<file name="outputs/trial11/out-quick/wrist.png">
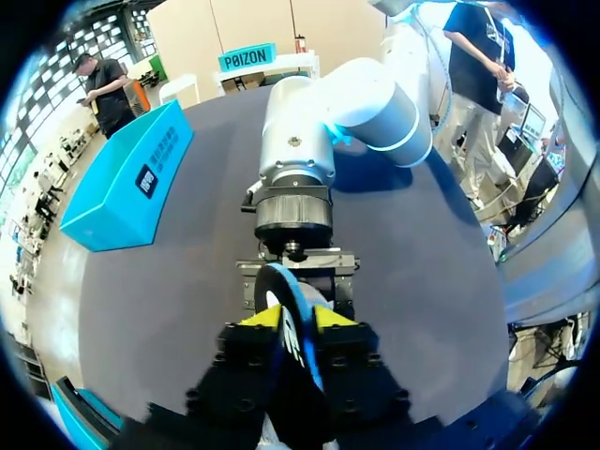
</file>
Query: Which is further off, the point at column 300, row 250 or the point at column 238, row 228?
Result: The point at column 238, row 228.
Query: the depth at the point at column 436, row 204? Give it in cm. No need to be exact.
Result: 30 cm.
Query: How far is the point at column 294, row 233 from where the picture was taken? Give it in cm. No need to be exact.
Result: 15 cm.
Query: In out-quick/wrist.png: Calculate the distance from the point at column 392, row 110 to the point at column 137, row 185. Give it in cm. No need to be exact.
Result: 42 cm.
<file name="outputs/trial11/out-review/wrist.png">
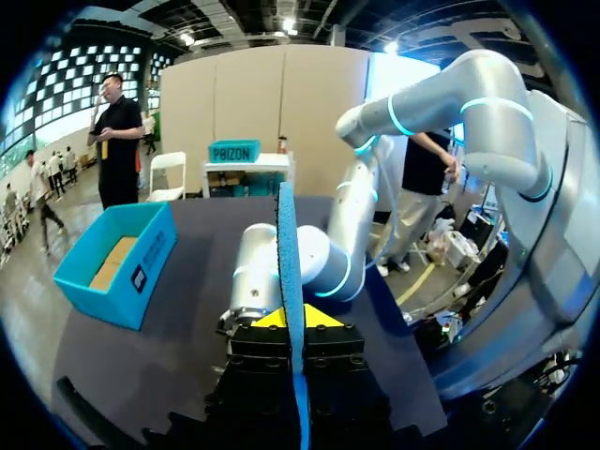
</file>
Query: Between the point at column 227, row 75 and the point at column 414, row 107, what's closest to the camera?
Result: The point at column 414, row 107.
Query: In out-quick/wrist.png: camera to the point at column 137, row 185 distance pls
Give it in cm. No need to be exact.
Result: 27 cm.
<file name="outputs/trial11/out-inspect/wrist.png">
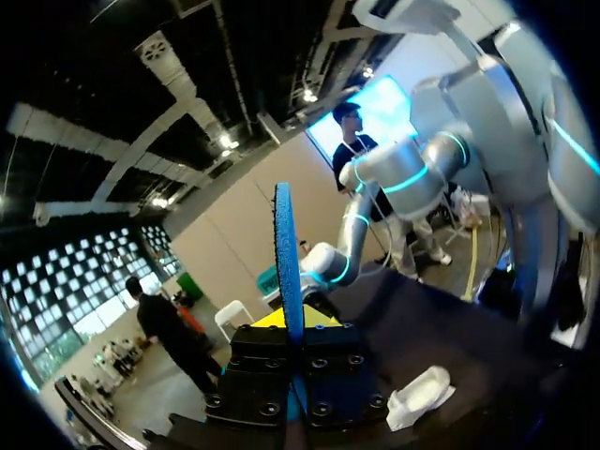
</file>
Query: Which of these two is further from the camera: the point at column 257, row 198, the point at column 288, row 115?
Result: The point at column 288, row 115.
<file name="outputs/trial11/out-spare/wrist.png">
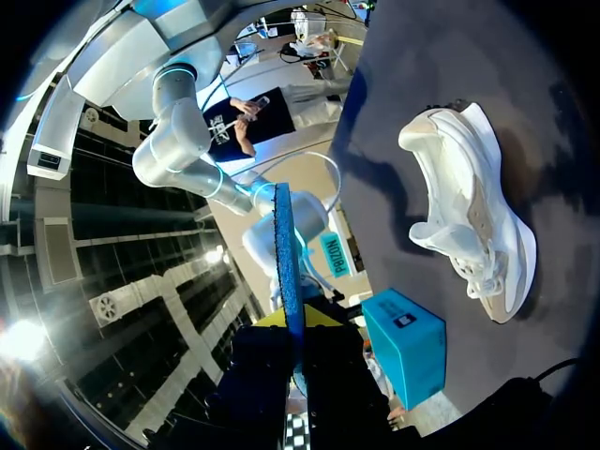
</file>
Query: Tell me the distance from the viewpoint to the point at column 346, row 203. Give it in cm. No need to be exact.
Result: 92 cm.
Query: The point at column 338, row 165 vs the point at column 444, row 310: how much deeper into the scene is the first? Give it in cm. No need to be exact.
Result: 46 cm.
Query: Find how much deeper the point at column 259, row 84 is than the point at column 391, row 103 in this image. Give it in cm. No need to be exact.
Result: 175 cm.
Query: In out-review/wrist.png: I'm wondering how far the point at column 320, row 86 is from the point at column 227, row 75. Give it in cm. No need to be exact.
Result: 97 cm.
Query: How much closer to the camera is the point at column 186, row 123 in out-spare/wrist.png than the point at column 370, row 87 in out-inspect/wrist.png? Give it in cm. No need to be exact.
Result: 112 cm.
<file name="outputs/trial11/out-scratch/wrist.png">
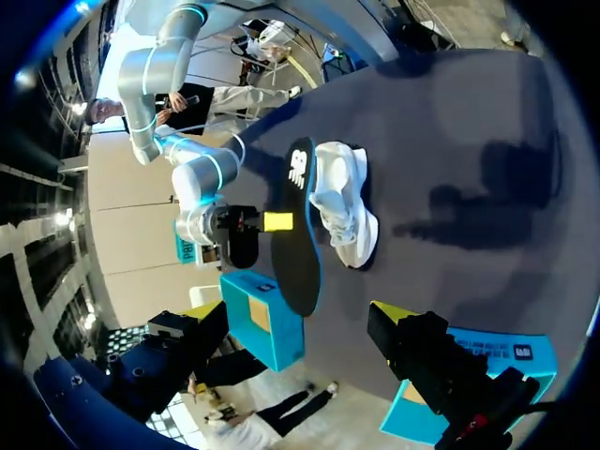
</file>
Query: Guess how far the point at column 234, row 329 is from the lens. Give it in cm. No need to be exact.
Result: 83 cm.
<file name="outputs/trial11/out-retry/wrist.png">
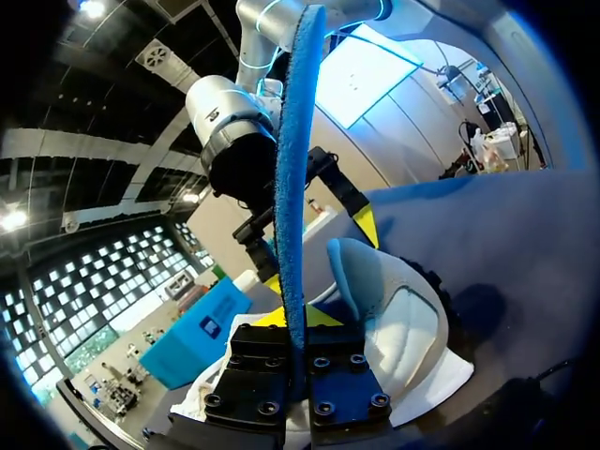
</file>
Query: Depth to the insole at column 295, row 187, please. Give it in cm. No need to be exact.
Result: 5 cm.
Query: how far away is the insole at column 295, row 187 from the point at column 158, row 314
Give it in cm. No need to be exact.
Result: 878 cm.
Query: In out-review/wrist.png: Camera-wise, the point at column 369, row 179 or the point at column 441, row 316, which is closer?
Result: The point at column 369, row 179.
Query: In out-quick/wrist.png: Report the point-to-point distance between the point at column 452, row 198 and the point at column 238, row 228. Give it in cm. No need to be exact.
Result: 40 cm.
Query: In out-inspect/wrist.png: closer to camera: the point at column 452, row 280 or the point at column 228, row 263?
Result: The point at column 452, row 280.
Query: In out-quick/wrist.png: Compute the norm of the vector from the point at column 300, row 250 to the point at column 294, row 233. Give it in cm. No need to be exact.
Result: 2 cm.
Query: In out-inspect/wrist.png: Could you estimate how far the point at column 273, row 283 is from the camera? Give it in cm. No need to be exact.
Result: 186 cm.
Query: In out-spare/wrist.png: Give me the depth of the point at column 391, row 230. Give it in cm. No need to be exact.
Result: 55 cm.
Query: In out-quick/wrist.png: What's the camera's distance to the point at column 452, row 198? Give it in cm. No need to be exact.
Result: 30 cm.
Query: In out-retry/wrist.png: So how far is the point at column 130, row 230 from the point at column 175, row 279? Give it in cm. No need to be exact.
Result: 601 cm.
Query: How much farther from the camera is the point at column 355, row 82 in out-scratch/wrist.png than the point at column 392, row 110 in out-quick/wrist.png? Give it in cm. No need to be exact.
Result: 23 cm.
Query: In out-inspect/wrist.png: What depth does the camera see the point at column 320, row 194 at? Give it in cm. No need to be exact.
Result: 220 cm.
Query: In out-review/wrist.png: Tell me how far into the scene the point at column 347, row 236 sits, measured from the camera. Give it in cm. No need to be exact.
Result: 37 cm.
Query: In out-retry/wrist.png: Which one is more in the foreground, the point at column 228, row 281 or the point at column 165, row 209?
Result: The point at column 228, row 281.
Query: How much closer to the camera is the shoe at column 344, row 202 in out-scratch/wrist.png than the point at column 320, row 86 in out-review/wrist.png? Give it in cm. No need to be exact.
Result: 116 cm.
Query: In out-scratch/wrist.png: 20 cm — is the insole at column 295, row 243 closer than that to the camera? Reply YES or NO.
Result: NO.
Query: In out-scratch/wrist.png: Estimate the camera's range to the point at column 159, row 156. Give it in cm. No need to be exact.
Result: 165 cm.
